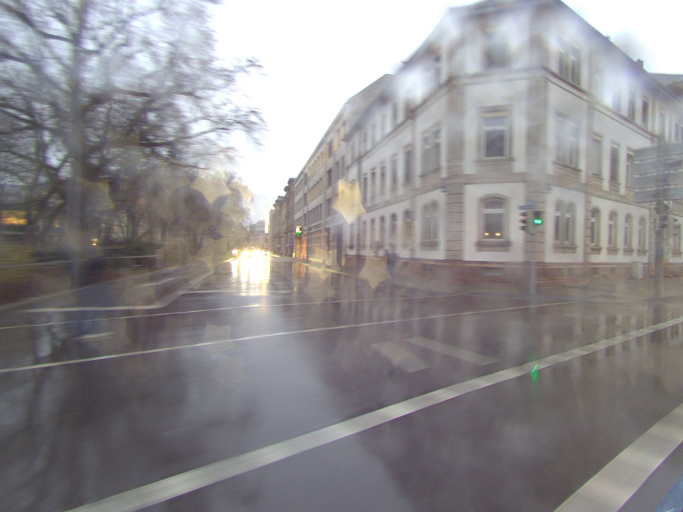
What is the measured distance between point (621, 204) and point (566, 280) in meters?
8.22

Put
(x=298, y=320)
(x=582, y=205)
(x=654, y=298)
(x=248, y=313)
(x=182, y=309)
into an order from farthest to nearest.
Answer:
1. (x=582, y=205)
2. (x=654, y=298)
3. (x=182, y=309)
4. (x=248, y=313)
5. (x=298, y=320)

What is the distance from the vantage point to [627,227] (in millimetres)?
24825

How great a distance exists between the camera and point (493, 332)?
1896 centimetres

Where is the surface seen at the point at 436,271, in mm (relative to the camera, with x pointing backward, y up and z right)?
(-21572, -760, 4772)

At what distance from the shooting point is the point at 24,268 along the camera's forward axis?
1262 centimetres

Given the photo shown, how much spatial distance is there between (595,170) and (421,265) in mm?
10238

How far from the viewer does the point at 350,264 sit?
4037cm

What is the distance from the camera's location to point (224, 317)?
30.4 ft

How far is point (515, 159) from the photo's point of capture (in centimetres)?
1869

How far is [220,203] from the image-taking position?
175ft

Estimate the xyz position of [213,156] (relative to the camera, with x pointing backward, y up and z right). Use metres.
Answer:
(-29.04, 6.37, -8.49)

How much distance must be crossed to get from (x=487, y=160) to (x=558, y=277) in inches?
239

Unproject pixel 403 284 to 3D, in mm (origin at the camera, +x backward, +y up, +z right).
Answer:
(-19937, -1249, 2877)

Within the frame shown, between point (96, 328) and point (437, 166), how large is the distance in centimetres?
1736

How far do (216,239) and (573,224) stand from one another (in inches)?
1924

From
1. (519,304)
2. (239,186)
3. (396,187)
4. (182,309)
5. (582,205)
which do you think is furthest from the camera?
(239,186)

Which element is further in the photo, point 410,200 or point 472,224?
point 410,200

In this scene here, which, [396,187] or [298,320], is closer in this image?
[298,320]

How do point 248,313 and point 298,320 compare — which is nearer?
point 298,320

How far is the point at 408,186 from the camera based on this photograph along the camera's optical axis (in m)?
26.1

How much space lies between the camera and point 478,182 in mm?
19336

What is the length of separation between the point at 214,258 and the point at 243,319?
41.0 metres
